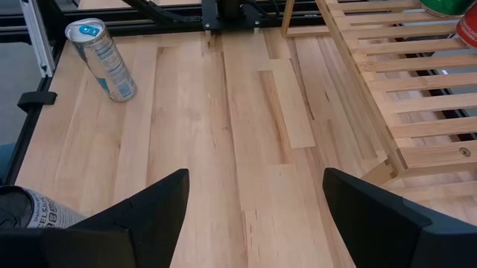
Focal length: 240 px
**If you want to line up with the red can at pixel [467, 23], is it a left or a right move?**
right

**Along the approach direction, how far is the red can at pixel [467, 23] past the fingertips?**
approximately 19.5 centimeters

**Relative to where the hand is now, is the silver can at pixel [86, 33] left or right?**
left

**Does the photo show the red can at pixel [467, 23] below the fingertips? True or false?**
false

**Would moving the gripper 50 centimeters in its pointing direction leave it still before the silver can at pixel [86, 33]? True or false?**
false

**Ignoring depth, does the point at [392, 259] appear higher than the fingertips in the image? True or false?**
false

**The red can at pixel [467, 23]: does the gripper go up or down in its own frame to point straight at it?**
up

